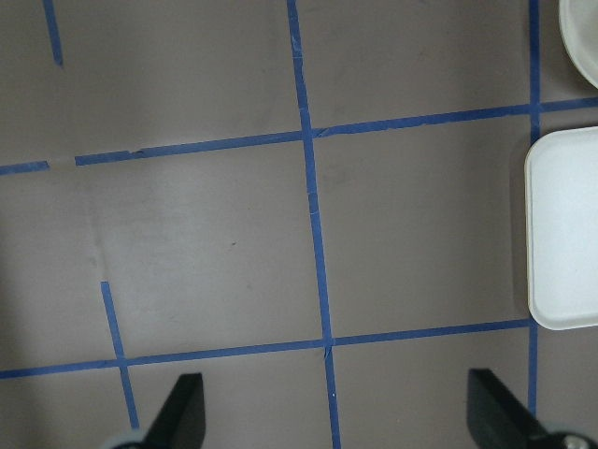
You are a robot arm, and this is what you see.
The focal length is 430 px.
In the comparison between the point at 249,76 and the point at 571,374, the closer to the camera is the point at 249,76.
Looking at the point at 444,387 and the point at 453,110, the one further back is the point at 444,387.
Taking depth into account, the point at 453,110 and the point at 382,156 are 86 millimetres apart.
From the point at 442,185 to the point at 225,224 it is 240 millimetres.
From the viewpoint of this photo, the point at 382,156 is 463 millimetres away.
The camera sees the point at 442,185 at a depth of 469 millimetres.
